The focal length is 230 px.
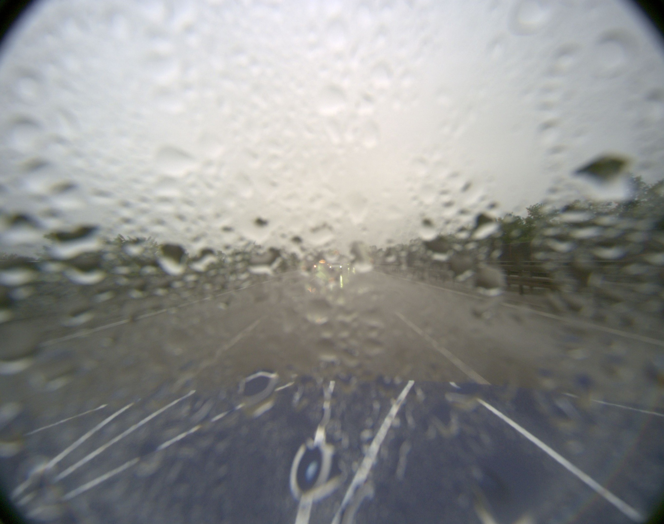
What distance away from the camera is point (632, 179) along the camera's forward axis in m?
26.1

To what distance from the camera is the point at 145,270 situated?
20.5m

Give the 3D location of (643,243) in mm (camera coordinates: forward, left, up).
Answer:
(21075, -28062, 1895)

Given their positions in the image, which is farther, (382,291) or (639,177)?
(639,177)

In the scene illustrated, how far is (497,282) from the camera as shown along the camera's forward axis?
9.92 m

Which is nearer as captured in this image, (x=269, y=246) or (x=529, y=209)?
(x=269, y=246)

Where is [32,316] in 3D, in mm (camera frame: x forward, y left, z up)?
(7566, 9765, -1672)

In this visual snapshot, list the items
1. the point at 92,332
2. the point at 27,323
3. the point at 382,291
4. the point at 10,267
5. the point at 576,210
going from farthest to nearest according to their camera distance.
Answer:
the point at 10,267 > the point at 576,210 > the point at 382,291 > the point at 27,323 > the point at 92,332

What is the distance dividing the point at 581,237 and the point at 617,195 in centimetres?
663

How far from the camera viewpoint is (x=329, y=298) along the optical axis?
9883 mm

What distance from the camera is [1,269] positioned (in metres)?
56.4

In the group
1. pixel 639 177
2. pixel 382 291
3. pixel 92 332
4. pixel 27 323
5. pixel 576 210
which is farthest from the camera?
pixel 576 210

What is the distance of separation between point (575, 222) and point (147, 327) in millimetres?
43698

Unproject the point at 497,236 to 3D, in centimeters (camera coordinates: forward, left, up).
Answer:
(4233, -2988, 511)

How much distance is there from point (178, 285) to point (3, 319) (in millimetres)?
7653

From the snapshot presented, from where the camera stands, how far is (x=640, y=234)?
21.2 m

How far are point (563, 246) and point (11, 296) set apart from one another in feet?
143

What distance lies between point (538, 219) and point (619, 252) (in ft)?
49.7

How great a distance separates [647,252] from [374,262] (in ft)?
116

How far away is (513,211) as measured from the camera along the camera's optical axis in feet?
150

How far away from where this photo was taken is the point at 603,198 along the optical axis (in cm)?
2688

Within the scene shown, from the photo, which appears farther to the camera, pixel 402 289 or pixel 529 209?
pixel 529 209

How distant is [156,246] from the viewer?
22.4 metres
